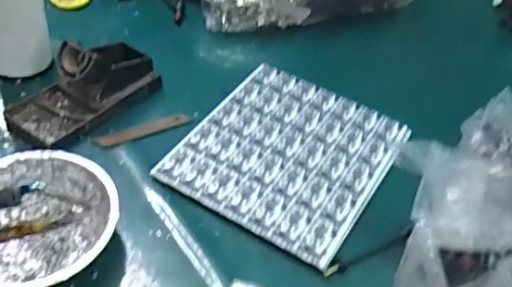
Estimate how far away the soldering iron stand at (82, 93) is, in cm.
54.1
